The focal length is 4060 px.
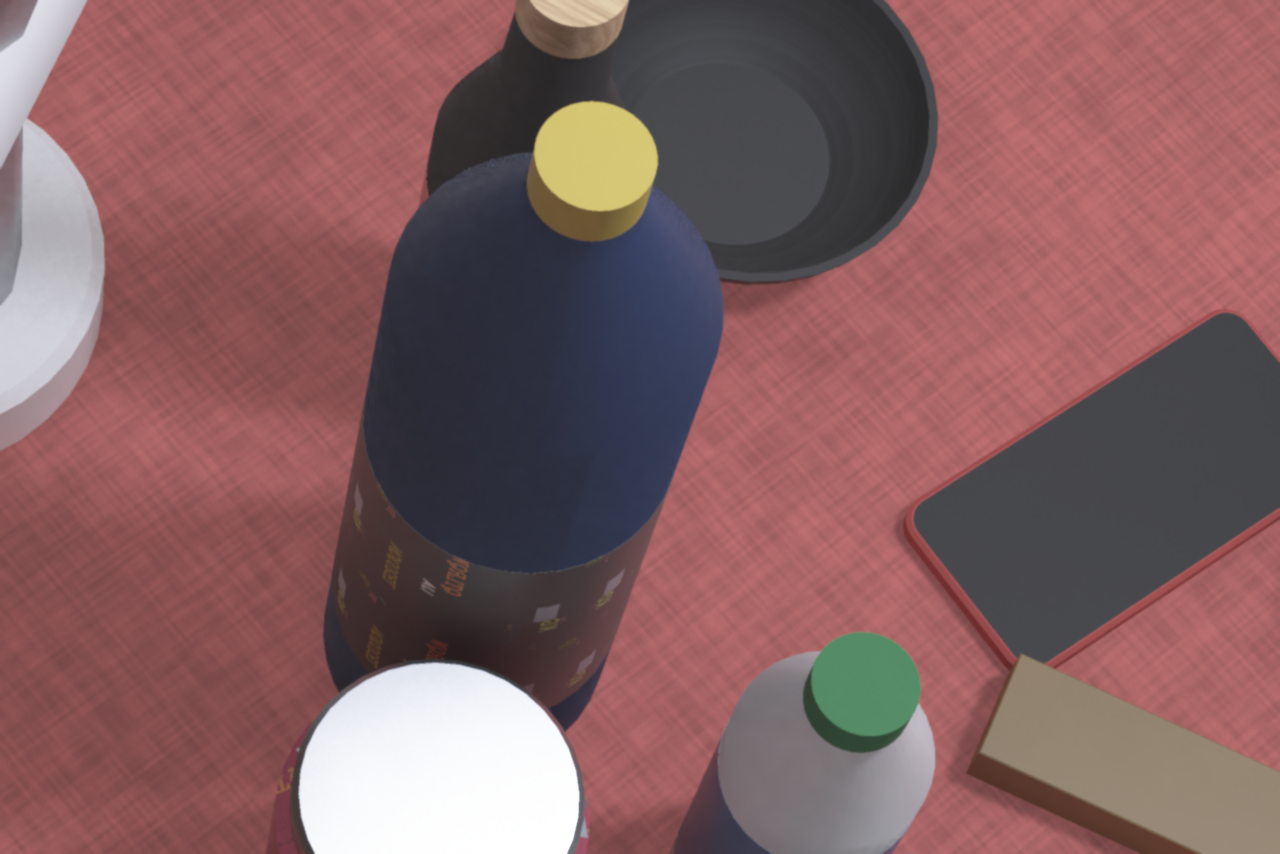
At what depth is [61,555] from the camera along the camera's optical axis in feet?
4.105

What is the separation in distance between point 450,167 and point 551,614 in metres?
0.134

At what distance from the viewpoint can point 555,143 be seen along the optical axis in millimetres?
980

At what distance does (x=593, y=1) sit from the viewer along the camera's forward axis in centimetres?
109.2

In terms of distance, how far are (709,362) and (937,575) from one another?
10.21 inches

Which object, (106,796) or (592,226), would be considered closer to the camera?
(592,226)

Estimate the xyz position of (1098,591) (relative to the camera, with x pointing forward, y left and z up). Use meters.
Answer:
(1.287, -0.145, -0.052)

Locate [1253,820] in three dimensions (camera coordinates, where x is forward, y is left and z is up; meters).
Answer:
(1.249, -0.189, -0.121)

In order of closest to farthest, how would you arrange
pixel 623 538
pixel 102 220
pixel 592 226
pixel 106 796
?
1. pixel 592 226
2. pixel 623 538
3. pixel 106 796
4. pixel 102 220

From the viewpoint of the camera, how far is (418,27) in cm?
134.8

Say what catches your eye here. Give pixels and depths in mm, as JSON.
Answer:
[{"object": "bottle", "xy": [818, 757], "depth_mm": 1104}, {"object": "phone", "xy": [1111, 495], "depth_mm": 1302}]

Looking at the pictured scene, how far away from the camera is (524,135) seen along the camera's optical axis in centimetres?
113.9

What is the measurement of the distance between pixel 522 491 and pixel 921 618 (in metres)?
0.263

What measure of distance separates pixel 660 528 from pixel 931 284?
130 mm

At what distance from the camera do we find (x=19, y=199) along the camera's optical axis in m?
1.217

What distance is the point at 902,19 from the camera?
1.376 meters

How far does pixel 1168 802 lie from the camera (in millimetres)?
1248

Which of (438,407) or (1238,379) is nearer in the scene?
(438,407)
